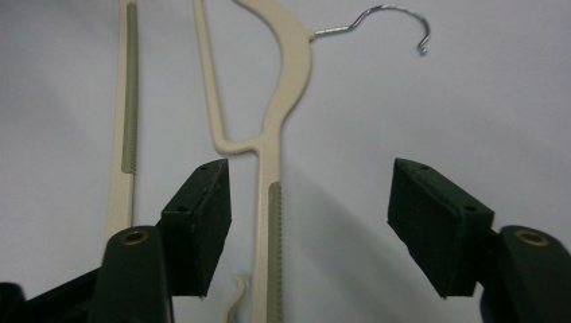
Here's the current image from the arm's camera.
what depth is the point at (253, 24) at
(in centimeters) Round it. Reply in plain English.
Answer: Measured from the camera, the point at (253, 24) is 21 centimeters away.
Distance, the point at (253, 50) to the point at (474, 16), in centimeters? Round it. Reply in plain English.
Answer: The straight-line distance between the point at (253, 50) and the point at (474, 16) is 16 centimeters.
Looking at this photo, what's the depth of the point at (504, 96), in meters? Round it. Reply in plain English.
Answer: The depth of the point at (504, 96) is 0.17 meters.
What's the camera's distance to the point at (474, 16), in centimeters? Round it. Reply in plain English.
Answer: The point at (474, 16) sits 20 centimeters from the camera.
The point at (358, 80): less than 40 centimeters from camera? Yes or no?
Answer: yes
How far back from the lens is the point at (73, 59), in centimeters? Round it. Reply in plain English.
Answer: The z-distance from the camera to the point at (73, 59) is 20 centimeters.
